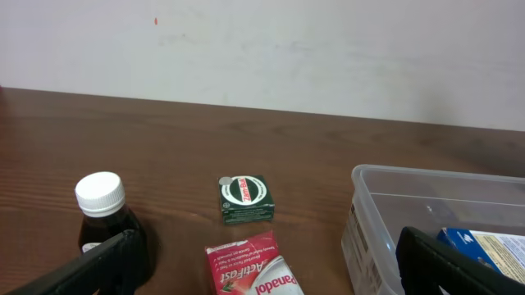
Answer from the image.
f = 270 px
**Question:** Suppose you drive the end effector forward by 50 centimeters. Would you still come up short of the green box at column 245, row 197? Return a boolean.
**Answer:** false

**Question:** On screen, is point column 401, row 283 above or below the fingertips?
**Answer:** below

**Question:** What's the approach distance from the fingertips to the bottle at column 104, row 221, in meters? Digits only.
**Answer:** 0.081

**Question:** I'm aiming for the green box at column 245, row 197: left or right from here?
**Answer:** left

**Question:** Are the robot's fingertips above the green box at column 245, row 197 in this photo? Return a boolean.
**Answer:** false

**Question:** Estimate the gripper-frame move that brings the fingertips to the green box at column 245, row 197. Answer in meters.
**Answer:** left by 0.022, down by 0.124, forward by 0.192

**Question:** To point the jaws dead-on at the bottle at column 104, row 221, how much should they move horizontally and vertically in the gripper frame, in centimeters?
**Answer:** left by 11.8, down by 6.3

